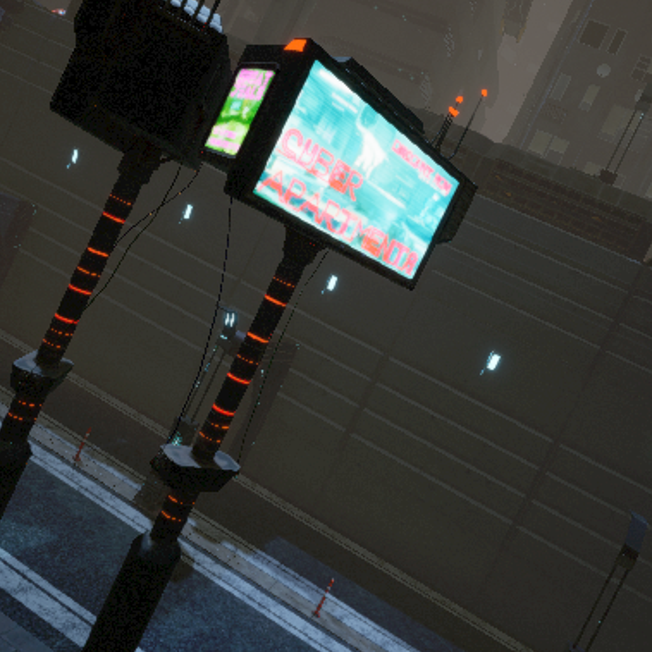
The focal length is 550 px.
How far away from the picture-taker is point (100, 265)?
23.6 feet

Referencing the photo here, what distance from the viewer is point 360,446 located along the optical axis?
1804 centimetres

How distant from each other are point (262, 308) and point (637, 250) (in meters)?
14.2

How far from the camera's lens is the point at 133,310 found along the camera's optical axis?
21.5 metres

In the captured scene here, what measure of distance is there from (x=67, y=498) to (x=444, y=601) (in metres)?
11.0

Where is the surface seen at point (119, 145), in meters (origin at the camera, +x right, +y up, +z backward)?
(-2.56, 2.29, -7.43)

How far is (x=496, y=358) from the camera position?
16741 millimetres

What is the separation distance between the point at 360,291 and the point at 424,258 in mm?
12038

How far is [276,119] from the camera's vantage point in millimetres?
4963

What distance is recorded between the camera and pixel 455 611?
16.2m

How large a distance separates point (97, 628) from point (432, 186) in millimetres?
6279

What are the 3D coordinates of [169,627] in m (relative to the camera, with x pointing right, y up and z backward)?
(-2.96, -5.86, -11.26)

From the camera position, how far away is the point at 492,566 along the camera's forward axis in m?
16.7

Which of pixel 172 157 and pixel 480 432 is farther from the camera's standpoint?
pixel 480 432

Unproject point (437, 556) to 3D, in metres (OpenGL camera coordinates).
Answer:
(3.61, -7.32, -17.15)

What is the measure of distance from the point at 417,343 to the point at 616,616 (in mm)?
10109

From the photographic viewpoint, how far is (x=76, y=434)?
1744 cm

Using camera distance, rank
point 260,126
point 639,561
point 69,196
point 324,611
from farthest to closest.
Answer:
point 69,196, point 639,561, point 324,611, point 260,126

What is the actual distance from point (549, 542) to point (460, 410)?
4.77 m

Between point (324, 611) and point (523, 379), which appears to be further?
point (523, 379)

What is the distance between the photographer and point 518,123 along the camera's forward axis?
3075 cm

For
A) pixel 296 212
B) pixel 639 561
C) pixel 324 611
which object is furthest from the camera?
pixel 639 561

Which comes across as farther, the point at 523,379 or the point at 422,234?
the point at 523,379
